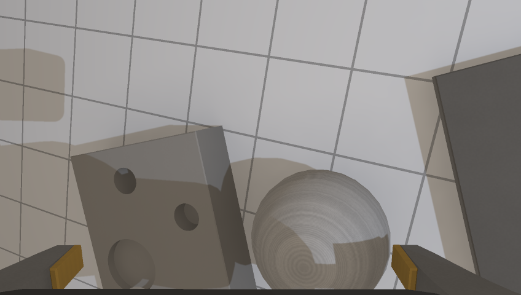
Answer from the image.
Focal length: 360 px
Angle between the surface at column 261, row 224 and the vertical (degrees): 40
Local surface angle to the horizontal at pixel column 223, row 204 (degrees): 90
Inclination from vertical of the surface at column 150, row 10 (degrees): 90
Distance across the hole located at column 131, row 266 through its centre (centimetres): 3
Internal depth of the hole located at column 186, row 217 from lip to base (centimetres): 1
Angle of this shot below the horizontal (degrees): 69
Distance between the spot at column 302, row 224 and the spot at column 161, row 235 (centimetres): 8
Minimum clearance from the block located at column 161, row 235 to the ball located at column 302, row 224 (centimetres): 2
